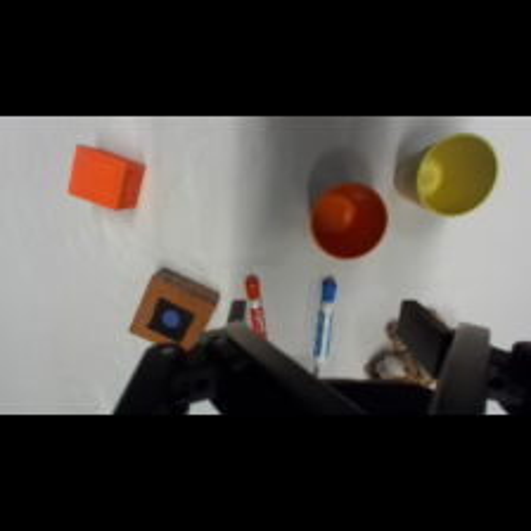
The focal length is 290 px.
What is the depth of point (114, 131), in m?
0.349
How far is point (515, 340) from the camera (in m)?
0.418
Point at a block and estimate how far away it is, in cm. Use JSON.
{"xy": [100, 178], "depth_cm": 31.5}
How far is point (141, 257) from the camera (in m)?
0.390
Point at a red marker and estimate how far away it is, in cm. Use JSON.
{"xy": [252, 285], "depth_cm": 38.7}
